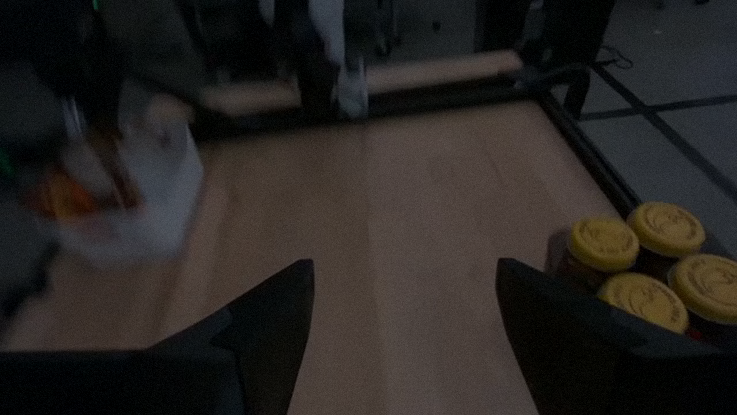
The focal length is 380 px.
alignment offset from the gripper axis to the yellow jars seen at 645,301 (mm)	174 right, 90 down
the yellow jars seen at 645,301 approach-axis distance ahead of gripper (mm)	117
